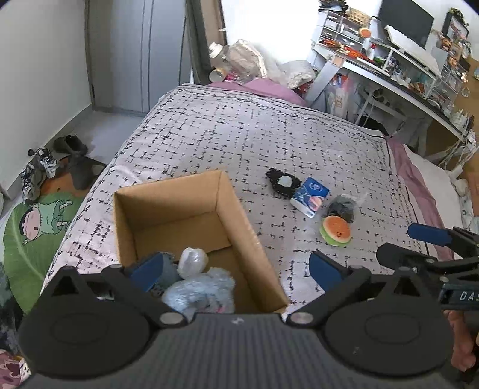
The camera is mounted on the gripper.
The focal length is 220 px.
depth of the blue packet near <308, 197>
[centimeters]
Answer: Around 38.8cm.
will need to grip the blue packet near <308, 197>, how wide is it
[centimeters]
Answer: Maybe 5.2cm.
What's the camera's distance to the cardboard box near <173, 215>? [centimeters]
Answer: 32.9cm.
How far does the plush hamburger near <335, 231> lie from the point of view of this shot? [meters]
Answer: About 0.341m.
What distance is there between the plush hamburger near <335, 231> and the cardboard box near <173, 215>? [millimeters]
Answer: Close to 260mm.
